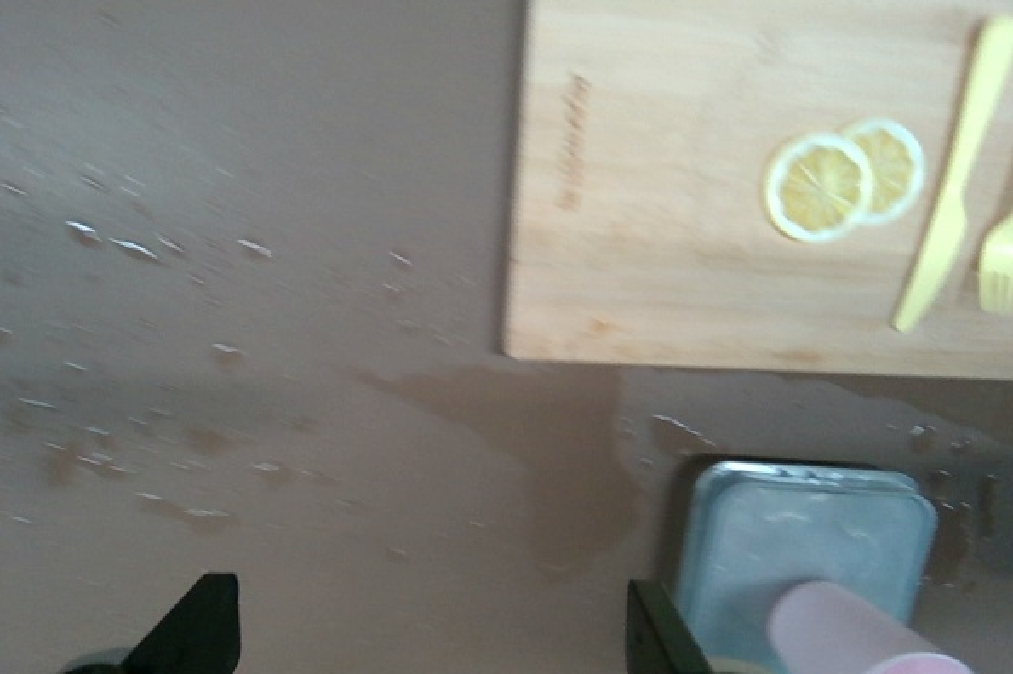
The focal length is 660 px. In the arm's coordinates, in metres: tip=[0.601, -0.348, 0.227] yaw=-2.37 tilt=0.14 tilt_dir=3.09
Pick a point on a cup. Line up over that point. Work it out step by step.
Cup: at (847, 652)
Where the gripper would land: (420, 397)
Gap right in the image ≈ 0.212 m
Gap up in the image ≈ -0.119 m
Image right, in the arm's axes = (cos(yaw), sin(yaw)) = (cos(-2.37), sin(-2.37)) = (-0.717, -0.697)
Image up, in the arm's axes = (-sin(yaw), cos(yaw)) = (0.697, -0.717)
Move = gap right * image right + gap up * image up = 0.212 * (-0.717, -0.697) + (-0.119) * (0.697, -0.717) = (-0.235, -0.062) m
Target = tip + move = (0.601, -0.348) + (-0.235, -0.062) = (0.366, -0.410) m
Length of the move = sqrt((-0.235)^2 + (-0.062)^2) = 0.243 m
Lined up already (within 0.02 m)? 0.243 >= 0.02, so no
